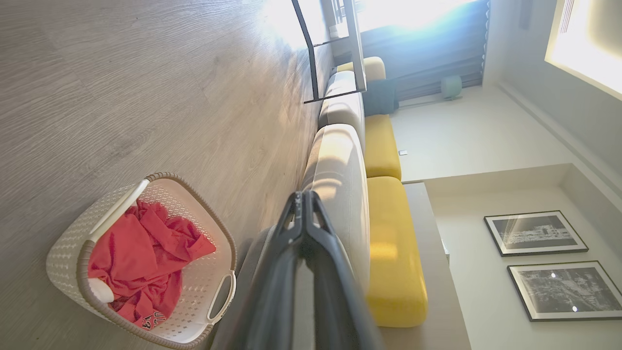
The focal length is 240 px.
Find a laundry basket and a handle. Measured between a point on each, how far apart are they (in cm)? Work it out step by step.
Laundry basket: at (184, 329), depth ≈ 43.2 cm
Handle: at (212, 321), depth ≈ 44.5 cm
Gap across the image ≈ 4.8 cm
Depth gap = 44.5 - 43.2 = 1.3 cm
Distance = √(gap across the image² + depth gap²) = √(4.8² + 1.3²) = 5.0 cm
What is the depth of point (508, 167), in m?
2.383
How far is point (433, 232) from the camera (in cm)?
198.1
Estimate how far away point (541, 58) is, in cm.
276.0
